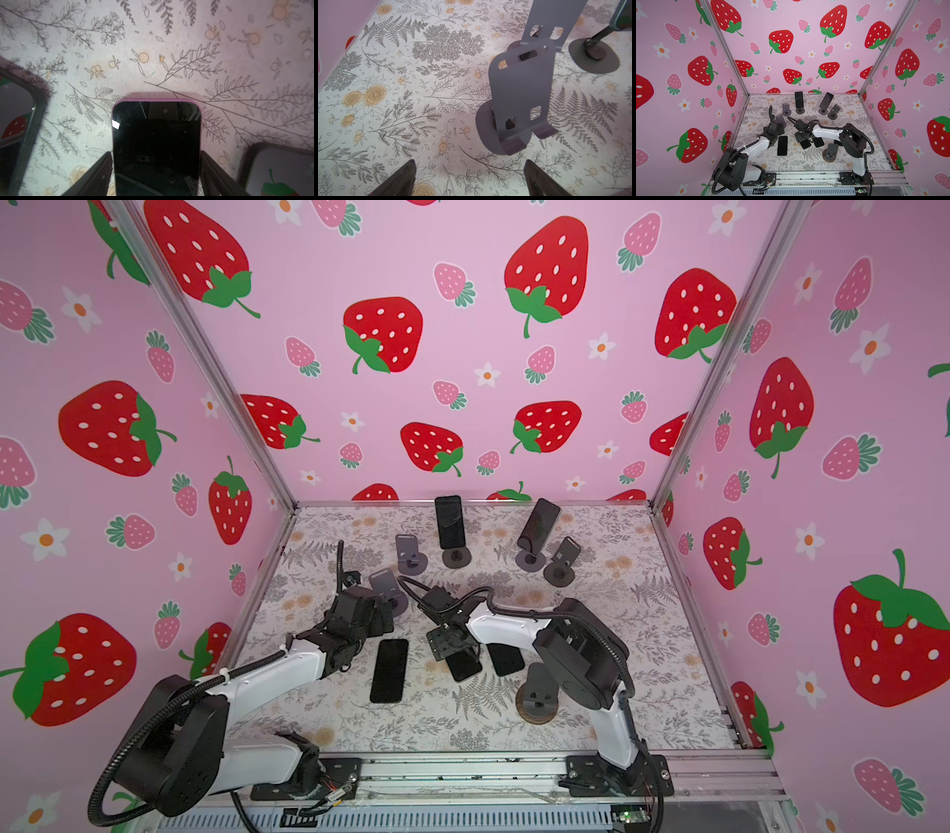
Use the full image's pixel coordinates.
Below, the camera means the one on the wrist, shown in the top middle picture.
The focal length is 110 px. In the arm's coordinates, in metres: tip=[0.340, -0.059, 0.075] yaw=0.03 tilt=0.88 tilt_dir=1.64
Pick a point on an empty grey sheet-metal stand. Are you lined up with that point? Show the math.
Empty grey sheet-metal stand: at (519, 95)
Spot straight below the gripper: (471, 161)
Error right in the image: about 0.045 m
Error up in the image: about 0.053 m
Image right, in the arm's axes = (cos(yaw), sin(yaw)) = (cos(0.03), sin(0.03)) = (1.000, 0.030)
Image up, in the arm's axes = (-sin(yaw), cos(yaw)) = (-0.030, 1.000)
Move = error right * image right + error up * image up = 0.045 * (1.000, 0.030) + 0.053 * (-0.030, 1.000) = (0.043, 0.054) m
New position = tip + move = (0.340, -0.059) + (0.043, 0.054) = (0.383, -0.005) m
Distance to move = sqrt(0.043^2 + 0.054^2) = 0.069 m
Lined up (within 0.02 m)? 0.069 >= 0.02, so no
